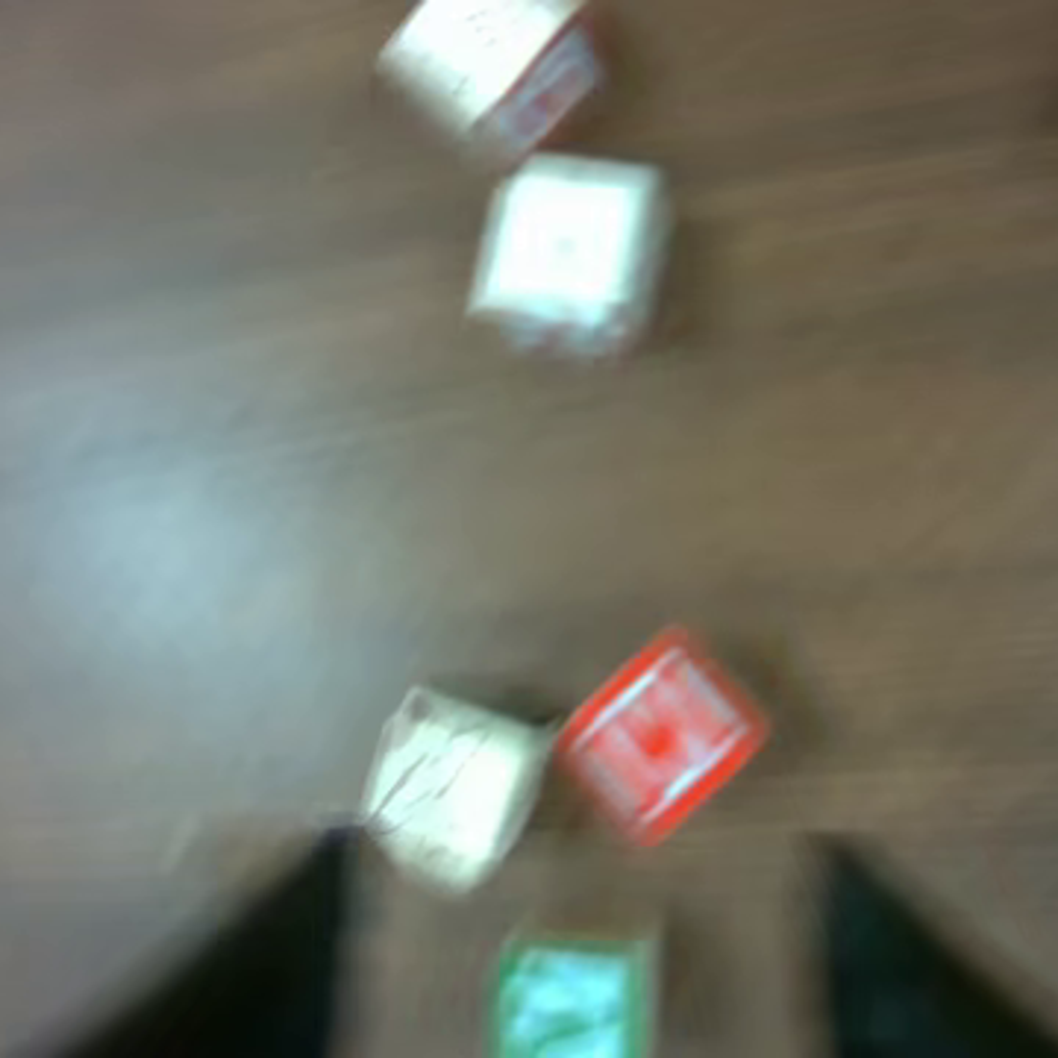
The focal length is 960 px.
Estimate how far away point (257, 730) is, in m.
0.24
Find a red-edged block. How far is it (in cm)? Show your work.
Position in the image: (668, 730)
Endpoints: (610, 679), (712, 792)
Span in pixels = sqrt((712 - 610)^2 + (792 - 679)^2) = 152 px
Actual span ≈ 3.0 cm
Distance from the camera = focal length * actual span / span in pixels = 960 * 3.0 / 152 = 18.9 cm
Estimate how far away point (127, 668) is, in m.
0.25
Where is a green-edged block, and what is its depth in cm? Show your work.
Position in the image: (571, 980)
Endpoints: (498, 997), (653, 997)
Span in pixels = 653 - 498 = 155 px
Actual span ≈ 3.2 cm
Distance from the camera = focal length * actual span / span in pixels = 960 * 3.2 / 155 = 19.8 cm
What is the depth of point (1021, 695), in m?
0.20
